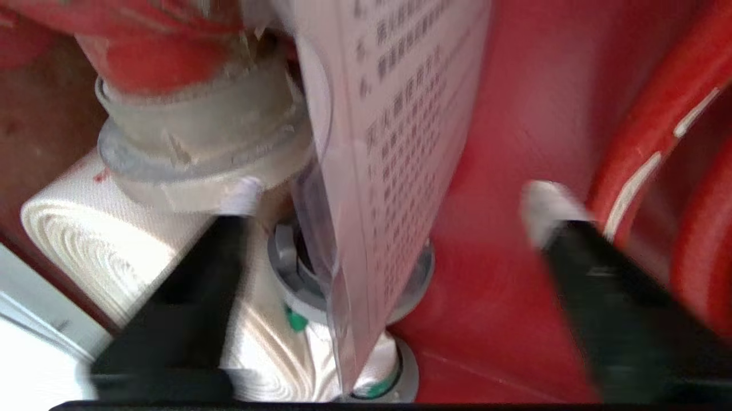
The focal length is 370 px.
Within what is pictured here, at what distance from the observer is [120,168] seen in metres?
0.15

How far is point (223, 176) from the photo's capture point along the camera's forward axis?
14.9 cm

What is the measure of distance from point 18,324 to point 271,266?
0.655 ft

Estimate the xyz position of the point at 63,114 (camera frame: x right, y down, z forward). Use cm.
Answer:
(-21.6, -6.5, 25.9)

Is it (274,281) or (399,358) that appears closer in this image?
(274,281)

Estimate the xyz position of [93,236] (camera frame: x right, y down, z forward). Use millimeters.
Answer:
(-162, 18, 216)

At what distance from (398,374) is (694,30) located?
369mm

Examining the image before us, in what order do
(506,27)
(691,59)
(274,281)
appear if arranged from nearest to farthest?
1. (691,59)
2. (506,27)
3. (274,281)

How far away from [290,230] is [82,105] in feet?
0.61

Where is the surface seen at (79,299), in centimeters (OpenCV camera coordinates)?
(-22.4, 7.2, 28.3)

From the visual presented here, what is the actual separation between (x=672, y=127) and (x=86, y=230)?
0.931 ft

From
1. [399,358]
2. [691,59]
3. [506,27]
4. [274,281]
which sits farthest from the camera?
[399,358]

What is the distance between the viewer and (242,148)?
0.505 ft

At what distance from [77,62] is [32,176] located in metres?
0.09

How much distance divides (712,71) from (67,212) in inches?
11.54

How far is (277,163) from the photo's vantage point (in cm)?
16.1

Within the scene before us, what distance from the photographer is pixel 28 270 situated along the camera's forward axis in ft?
0.83

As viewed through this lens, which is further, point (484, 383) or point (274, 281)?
point (484, 383)

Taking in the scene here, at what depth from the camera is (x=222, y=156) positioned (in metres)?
0.15

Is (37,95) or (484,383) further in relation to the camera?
(484,383)

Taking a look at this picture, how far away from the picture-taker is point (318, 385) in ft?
0.93

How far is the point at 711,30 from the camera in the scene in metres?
0.11

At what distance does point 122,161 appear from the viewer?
153 millimetres
